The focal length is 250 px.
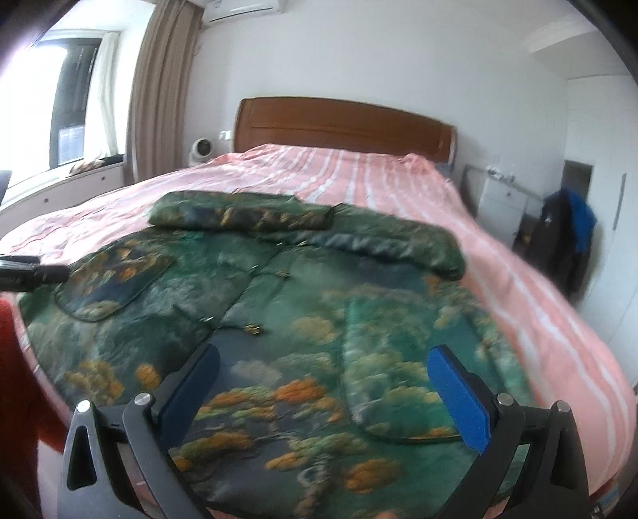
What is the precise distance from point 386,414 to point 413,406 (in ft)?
0.071

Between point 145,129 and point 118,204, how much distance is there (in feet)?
5.602

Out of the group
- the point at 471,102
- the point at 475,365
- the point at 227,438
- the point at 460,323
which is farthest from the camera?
the point at 471,102

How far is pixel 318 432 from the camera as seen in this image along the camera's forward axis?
11.7 cm

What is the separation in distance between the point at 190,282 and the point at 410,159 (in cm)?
179.0

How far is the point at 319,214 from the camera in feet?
1.225

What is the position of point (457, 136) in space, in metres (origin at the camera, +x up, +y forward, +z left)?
(1.109, 1.521, -1.094)

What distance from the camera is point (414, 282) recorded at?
28.4cm

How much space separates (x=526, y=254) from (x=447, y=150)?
995 millimetres

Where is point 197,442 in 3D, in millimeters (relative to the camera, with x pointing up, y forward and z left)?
(-87, 93, 63)

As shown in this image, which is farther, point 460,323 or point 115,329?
point 460,323

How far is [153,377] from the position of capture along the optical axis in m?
0.122

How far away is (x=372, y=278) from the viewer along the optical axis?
28.0 centimetres

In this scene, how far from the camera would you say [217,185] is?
2.549 feet

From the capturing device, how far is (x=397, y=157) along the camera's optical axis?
1628 mm

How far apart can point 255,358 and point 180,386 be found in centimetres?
9.3

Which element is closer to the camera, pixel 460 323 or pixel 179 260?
pixel 460 323

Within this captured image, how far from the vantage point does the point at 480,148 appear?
1.574m

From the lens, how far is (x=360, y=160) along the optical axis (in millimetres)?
1537

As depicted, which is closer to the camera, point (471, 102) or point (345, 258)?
point (345, 258)

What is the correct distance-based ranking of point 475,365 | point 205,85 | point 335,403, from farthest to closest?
point 205,85, point 475,365, point 335,403

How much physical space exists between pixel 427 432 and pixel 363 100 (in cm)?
213.4

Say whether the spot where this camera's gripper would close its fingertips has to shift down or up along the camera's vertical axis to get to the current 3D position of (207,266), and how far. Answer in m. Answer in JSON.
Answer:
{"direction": "up", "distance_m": 0.045}

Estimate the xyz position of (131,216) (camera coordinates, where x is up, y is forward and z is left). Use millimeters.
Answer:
(136, 434, 439)

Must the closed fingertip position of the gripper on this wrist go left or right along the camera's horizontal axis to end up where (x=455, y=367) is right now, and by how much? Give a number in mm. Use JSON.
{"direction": "right", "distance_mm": 53}

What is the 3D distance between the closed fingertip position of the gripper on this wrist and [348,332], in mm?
66

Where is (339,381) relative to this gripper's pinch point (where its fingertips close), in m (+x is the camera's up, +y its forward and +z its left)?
(-0.034, 0.022, -0.012)
